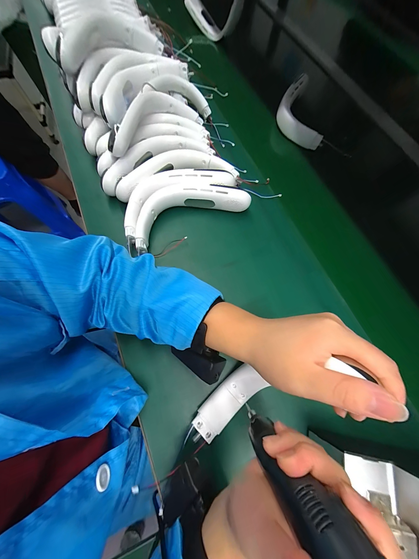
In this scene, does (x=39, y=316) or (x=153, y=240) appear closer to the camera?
(x=39, y=316)

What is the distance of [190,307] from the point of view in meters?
0.224

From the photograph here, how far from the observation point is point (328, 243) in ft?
3.535

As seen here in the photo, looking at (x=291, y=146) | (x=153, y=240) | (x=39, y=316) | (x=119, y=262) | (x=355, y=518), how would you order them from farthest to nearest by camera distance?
(x=291, y=146), (x=153, y=240), (x=119, y=262), (x=39, y=316), (x=355, y=518)

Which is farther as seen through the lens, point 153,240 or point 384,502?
point 153,240

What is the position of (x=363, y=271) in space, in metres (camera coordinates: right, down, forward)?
(0.827, -0.045, 1.099)

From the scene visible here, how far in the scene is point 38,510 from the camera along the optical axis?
0.496 ft

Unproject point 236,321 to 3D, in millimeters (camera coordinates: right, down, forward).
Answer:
(28, 44, 214)

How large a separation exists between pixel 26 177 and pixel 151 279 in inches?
45.97

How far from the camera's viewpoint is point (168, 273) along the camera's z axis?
0.263m

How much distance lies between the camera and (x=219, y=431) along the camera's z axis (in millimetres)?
282

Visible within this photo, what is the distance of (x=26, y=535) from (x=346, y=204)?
2126 mm

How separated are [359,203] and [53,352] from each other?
2.056m

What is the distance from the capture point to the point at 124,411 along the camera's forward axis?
28.1 cm

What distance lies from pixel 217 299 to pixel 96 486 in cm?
21.0

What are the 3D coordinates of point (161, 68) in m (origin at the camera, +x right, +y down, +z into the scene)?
(-0.105, -0.461, 0.449)

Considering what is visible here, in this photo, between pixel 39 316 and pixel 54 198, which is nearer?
pixel 39 316

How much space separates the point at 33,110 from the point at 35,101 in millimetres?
107

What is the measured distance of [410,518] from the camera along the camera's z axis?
200 mm

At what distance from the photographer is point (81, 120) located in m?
0.431

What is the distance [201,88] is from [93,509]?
736 millimetres

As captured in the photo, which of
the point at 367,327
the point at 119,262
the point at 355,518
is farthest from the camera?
the point at 367,327

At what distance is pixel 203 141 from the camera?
435 millimetres
